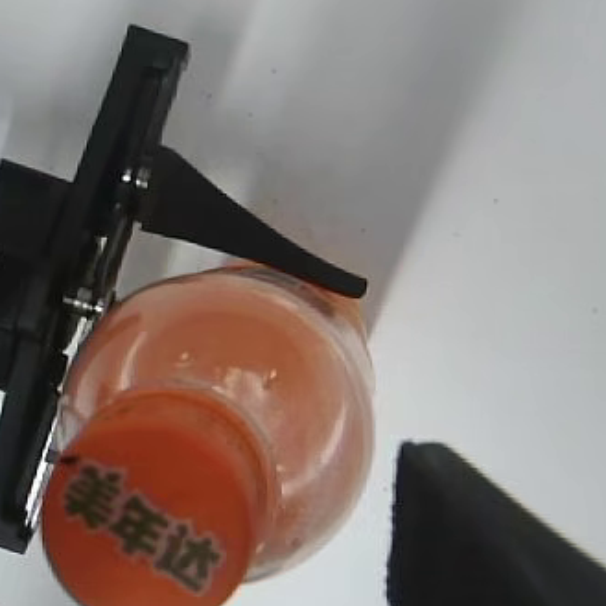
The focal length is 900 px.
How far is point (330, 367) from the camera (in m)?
0.161
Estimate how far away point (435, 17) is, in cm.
32.7
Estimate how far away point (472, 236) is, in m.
0.332
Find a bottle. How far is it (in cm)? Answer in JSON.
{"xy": [214, 424], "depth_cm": 11.7}
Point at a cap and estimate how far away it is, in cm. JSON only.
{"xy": [161, 490], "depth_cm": 11.4}
